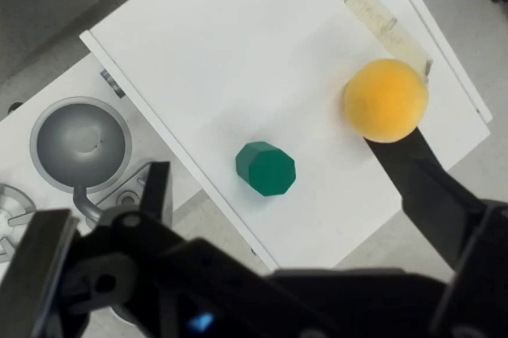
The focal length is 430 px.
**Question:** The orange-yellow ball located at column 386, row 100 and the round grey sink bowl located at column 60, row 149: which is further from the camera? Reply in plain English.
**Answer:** Depth comparison of the orange-yellow ball located at column 386, row 100 and the round grey sink bowl located at column 60, row 149: the farther is the round grey sink bowl.

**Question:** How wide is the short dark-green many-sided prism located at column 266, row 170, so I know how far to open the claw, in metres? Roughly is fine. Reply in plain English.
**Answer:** For the short dark-green many-sided prism located at column 266, row 170, the width is 0.05 metres.

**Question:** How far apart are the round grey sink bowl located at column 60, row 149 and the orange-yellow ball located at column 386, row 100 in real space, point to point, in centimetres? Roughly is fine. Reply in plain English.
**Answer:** The 3D distance between the round grey sink bowl located at column 60, row 149 and the orange-yellow ball located at column 386, row 100 comes to 55 centimetres.

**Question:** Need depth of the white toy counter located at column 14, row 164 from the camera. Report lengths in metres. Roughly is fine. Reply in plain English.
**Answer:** Relative to the camera, the white toy counter located at column 14, row 164 sits at a depth of 0.69 metres.

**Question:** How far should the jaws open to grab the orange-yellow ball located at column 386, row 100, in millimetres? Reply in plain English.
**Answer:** The estimated width of the orange-yellow ball located at column 386, row 100 is 64 millimetres.

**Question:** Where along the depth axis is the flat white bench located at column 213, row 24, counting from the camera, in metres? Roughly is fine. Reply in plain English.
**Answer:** In this image, the depth of the flat white bench located at column 213, row 24 is roughly 0.35 metres.

